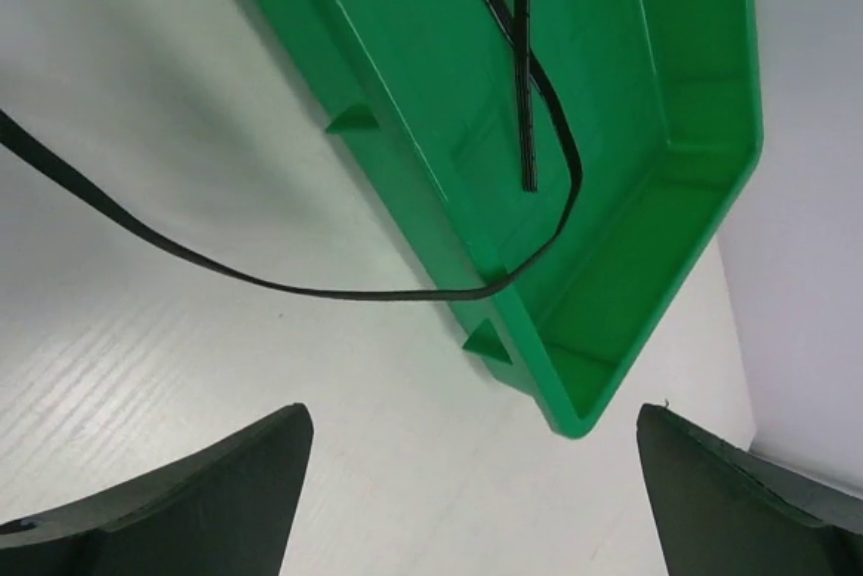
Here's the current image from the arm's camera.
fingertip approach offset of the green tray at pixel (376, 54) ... 8.4 cm
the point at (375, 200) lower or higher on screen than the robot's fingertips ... Higher
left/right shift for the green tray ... Left: 2.6 cm
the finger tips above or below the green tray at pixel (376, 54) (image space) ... Below
